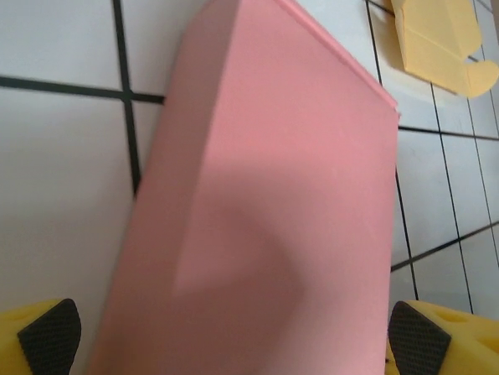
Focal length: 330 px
Along the gripper's own axes, the pink paper box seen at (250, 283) is offset from the fingertips by 0.5 cm right, 0.7 cm up and 0.5 cm forward.
